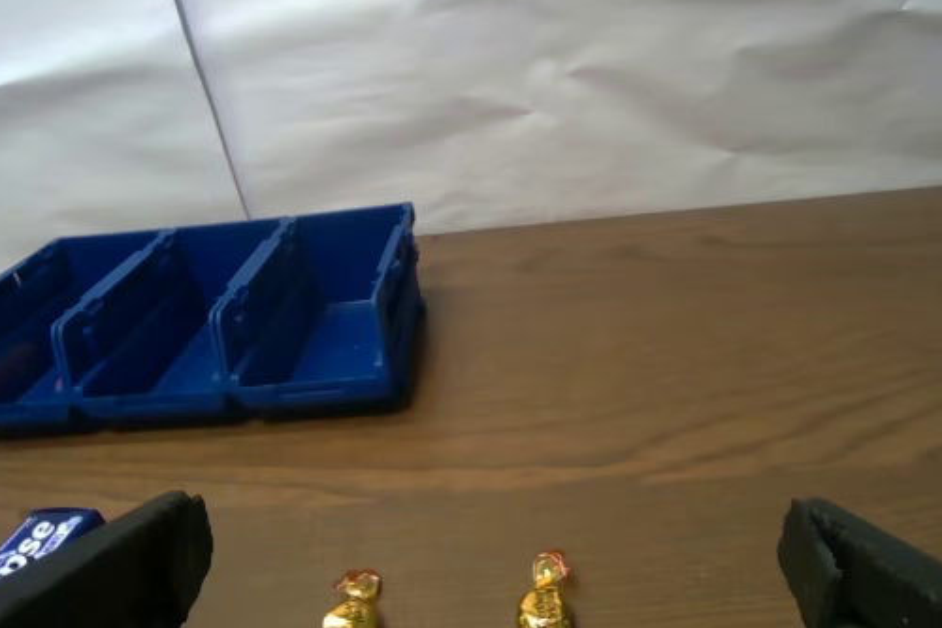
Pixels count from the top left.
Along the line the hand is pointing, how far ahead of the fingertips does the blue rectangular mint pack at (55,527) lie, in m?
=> 0.140 m ahead.
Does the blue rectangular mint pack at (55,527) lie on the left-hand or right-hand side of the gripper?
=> Confirmed: left.
